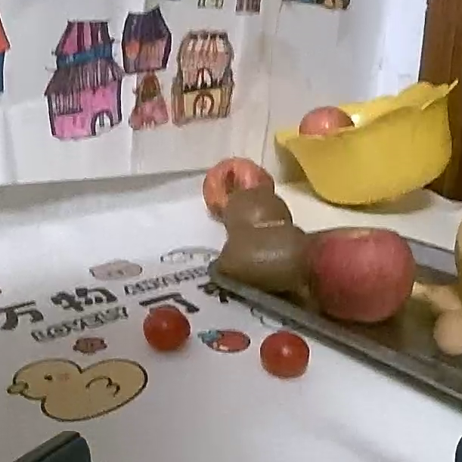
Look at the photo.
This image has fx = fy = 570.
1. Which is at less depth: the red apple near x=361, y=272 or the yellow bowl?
the red apple
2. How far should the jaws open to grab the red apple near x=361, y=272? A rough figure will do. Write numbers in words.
six centimetres
